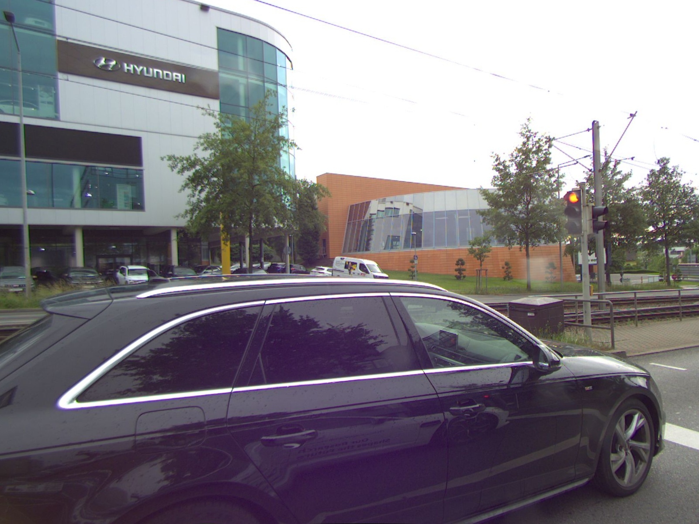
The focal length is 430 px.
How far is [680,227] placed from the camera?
4348cm

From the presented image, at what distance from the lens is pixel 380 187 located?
69.1 meters

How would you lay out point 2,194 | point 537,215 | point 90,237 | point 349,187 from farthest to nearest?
point 349,187 → point 90,237 → point 537,215 → point 2,194

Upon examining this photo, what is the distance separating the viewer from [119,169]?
103ft

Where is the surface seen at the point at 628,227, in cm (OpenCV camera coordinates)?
(2652, -312, 3987)

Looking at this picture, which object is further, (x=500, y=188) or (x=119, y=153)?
(x=500, y=188)

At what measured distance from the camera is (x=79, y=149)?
97.3ft

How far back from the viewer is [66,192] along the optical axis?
2945 centimetres

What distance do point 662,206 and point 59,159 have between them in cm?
5562

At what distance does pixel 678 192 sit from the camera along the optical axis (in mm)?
48090

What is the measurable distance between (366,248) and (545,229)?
25423 mm

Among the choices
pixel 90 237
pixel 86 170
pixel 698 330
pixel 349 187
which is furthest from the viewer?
pixel 349 187

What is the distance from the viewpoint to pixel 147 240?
48.1m

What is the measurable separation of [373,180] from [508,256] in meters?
25.4

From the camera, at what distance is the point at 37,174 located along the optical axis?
94.1 ft

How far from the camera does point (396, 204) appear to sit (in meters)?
57.1

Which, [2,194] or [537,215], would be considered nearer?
[2,194]

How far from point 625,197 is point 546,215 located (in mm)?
12434

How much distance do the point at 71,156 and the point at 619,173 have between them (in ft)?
158

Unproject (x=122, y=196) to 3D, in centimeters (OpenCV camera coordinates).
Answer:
(-1601, -444, 3107)

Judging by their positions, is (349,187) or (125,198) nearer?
(125,198)

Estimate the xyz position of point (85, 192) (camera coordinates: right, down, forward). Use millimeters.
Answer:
(-17895, -4507, 30007)

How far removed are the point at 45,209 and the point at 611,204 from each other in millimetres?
45952
